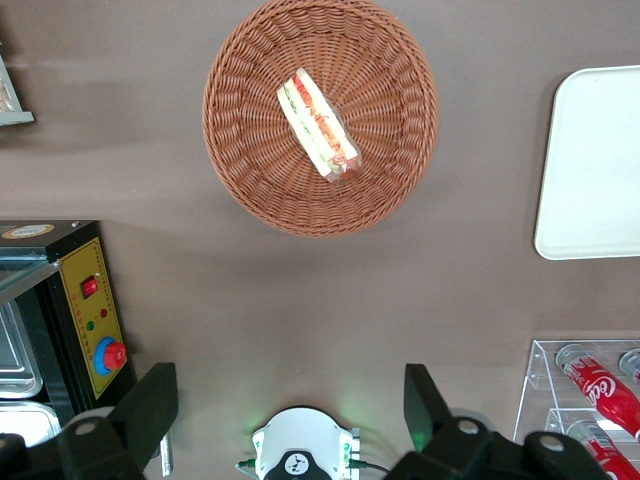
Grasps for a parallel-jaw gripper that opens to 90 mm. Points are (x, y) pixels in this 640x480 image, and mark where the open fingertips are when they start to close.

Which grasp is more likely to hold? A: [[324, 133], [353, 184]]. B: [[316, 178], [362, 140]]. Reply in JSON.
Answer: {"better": "B", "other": "slips"}

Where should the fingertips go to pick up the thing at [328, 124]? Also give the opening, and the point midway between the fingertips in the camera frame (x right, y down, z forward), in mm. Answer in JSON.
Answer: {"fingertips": [[306, 163], [349, 122]], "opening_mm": 67, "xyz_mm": [5, -116, 442]}

